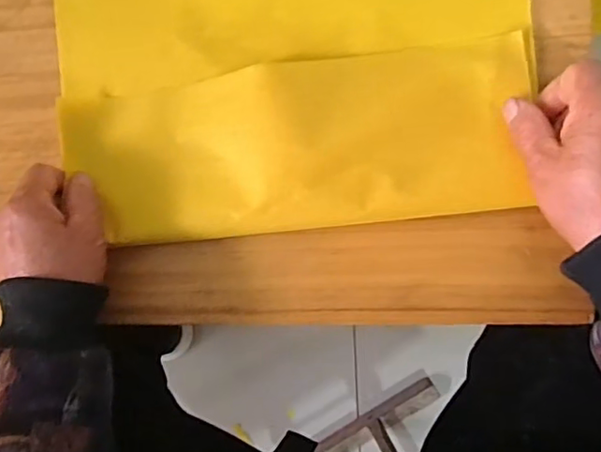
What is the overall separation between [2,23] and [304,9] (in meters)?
0.22

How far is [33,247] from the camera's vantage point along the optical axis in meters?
0.34

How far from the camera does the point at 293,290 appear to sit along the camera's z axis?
39.6 centimetres

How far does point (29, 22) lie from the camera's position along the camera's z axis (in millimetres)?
427

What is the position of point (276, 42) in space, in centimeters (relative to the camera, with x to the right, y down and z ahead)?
(-1.8, -12.2, 40.1)

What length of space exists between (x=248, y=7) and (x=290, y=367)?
56.6 cm

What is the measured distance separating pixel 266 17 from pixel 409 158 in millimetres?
137

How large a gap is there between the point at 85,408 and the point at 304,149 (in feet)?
0.68

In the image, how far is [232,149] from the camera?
0.38m

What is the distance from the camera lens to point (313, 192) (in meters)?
0.37

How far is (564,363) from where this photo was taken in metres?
0.41

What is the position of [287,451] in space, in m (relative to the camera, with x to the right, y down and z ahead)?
(-0.013, 0.204, 0.508)

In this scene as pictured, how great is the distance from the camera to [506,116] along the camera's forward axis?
0.37 meters

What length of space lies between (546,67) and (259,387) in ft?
1.97

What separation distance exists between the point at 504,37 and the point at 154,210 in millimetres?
250

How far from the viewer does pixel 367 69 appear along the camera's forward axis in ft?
1.24

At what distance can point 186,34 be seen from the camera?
405 millimetres

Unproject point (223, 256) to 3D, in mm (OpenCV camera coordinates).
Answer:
(-55, 22, 399)

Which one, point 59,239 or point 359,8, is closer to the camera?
point 59,239

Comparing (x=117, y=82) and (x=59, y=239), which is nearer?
(x=59, y=239)
